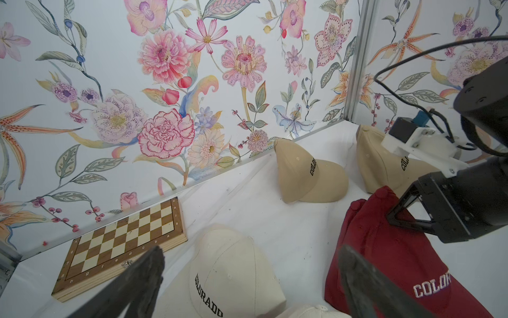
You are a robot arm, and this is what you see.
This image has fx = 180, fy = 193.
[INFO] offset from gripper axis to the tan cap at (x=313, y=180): Right: 16 cm, down: 18 cm
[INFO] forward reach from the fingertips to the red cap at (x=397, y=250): 10 cm
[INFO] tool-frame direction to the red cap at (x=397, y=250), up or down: Down
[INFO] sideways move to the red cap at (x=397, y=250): Right: 21 cm
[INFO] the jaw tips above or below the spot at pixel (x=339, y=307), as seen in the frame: Above
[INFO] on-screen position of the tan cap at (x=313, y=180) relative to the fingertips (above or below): Above
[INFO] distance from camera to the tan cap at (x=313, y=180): 47 cm
